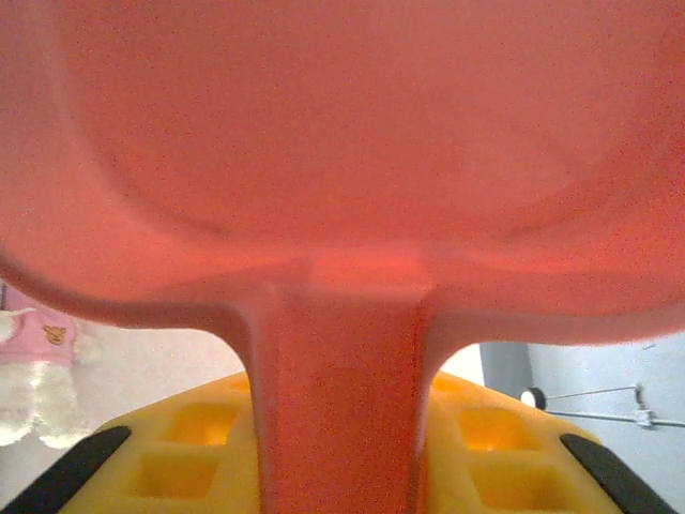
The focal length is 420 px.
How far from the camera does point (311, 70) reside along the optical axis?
3.08 inches

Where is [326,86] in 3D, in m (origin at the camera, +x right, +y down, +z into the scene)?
(-0.003, -0.032, 0.079)

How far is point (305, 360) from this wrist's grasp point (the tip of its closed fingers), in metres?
0.033

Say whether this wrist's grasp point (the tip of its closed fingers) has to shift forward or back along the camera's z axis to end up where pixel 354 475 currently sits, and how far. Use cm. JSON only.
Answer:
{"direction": "back", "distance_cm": 2.9}

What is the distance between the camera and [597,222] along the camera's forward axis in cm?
7.5

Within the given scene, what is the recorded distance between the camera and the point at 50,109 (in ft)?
0.260

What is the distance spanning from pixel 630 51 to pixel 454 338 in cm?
5.9

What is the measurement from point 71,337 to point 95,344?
48 mm

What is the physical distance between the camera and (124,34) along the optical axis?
0.080 meters

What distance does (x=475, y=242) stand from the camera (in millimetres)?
79

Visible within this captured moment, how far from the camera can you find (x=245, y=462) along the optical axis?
6.6 cm

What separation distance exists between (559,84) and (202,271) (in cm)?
7.2

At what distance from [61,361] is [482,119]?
813mm

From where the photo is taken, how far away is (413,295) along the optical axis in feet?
0.208

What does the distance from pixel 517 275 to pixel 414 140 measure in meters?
0.031

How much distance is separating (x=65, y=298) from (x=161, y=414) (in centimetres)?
2.6

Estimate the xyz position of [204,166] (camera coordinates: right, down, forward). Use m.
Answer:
(-0.027, -0.018, 0.084)

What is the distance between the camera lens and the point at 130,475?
6.1 cm

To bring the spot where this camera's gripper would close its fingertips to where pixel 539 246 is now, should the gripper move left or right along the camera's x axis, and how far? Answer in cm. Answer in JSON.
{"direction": "right", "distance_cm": 3.5}

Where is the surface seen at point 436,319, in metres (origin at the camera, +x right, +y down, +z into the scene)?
(0.014, 0.009, 0.061)

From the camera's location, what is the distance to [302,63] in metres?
0.078

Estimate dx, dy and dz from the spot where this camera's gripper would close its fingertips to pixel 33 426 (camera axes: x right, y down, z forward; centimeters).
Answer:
(-48.8, 24.2, 56.2)
